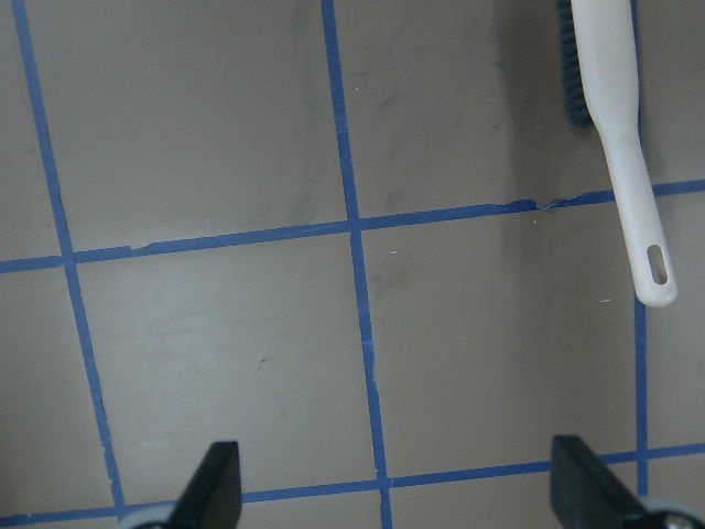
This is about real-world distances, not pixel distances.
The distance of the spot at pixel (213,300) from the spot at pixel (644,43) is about 41.3 cm.
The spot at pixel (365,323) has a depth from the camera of 44.4 cm.
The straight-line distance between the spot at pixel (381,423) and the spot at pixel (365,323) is 9.5 cm.
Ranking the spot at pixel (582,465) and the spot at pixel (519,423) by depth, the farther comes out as the spot at pixel (519,423).
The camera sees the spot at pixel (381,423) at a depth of 46.1 cm.
